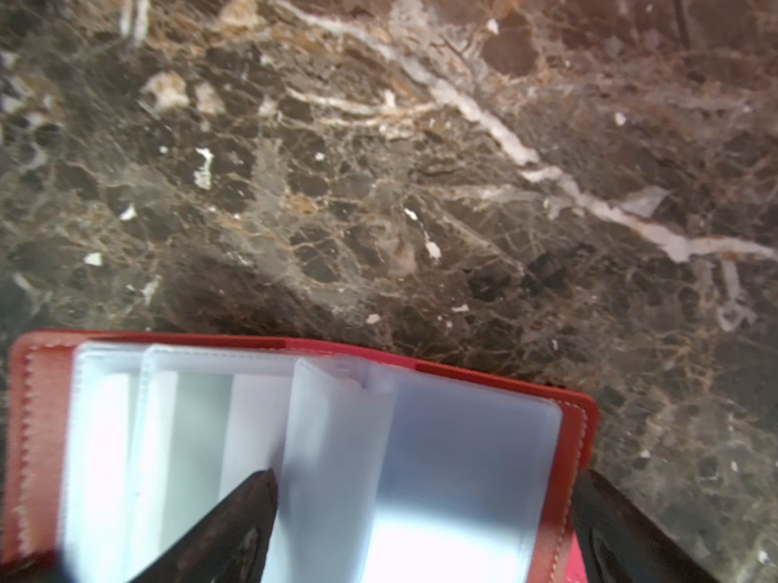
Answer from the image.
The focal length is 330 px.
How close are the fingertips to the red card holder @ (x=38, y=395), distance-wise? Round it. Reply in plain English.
The red card holder is located 10 cm from the end effector's fingertips.
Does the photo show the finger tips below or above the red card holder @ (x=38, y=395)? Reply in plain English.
The finger tips appear below the red card holder @ (x=38, y=395) in the photo.
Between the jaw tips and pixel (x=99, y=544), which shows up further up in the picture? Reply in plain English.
In the picture, the jaw tips appear further up.
